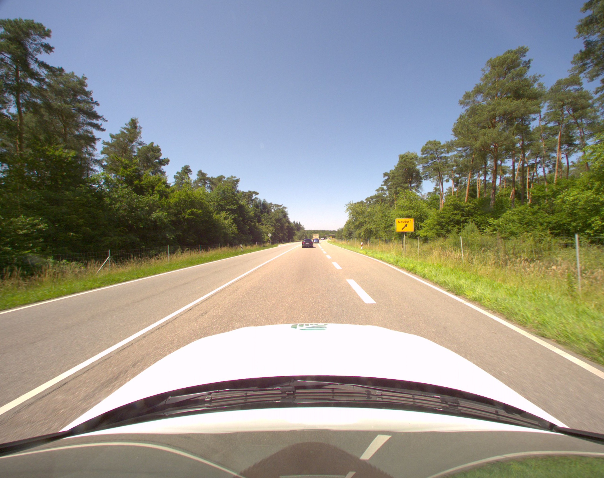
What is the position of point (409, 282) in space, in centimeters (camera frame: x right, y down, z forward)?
(343, 147, 751)

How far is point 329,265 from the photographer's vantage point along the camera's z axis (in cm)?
1230

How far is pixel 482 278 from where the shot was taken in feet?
23.5

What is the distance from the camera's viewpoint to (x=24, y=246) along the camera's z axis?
40.7ft

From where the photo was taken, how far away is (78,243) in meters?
15.8

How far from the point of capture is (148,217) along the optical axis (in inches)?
838

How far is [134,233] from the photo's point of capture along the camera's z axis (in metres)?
20.9

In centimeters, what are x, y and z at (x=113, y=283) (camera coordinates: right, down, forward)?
(-693, 165, 814)

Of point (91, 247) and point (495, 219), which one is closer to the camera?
point (91, 247)

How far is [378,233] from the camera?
38933 millimetres

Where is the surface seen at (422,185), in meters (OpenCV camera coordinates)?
(32.58, -14.43, 63.18)

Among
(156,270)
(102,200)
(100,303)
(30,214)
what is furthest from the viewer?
(102,200)

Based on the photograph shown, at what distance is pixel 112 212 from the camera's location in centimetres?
1885

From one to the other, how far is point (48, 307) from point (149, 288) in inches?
89.4

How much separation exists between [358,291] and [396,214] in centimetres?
4185

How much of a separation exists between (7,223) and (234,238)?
92.8ft

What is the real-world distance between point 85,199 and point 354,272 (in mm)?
19805

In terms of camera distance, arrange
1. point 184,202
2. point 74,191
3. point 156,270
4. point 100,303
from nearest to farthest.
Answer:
point 100,303, point 156,270, point 74,191, point 184,202

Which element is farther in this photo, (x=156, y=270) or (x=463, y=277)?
(x=156, y=270)

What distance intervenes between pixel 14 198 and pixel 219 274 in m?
16.4

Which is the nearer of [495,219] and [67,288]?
[67,288]

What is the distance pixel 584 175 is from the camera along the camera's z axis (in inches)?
665

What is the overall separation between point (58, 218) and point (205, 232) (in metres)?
14.2
